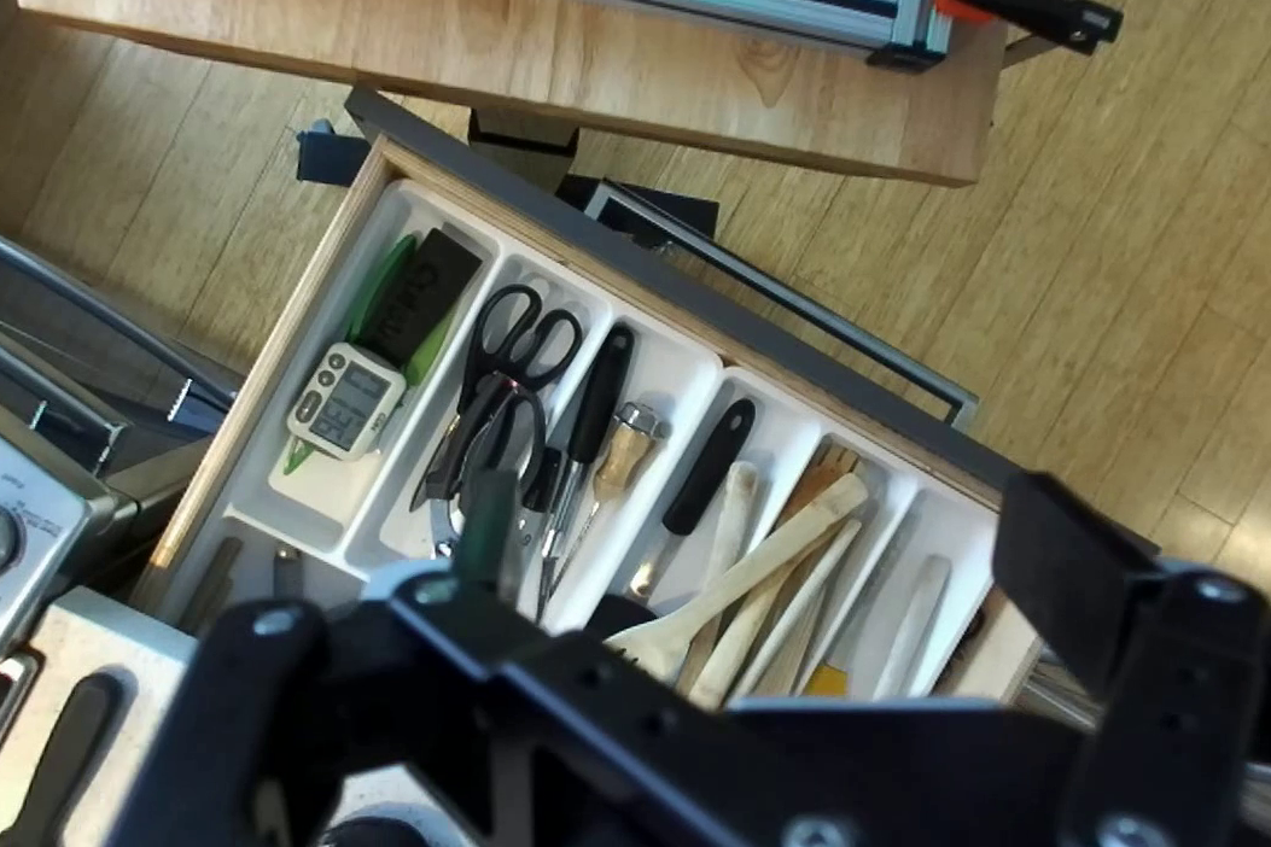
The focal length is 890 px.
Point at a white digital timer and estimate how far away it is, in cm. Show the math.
Location: (345, 401)
Endpoints: (319, 451), (375, 354)
Size in pixels = √((375 - 319)² + (451 - 354)²) = 112 px
Actual size ≈ 8.5 cm
Depth = focal length × actual size / size in pixels = 890 × 8.5 / 112 = 67.5 cm
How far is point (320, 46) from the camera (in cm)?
56.8
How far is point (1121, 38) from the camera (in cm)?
147.9
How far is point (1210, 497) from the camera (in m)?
1.586
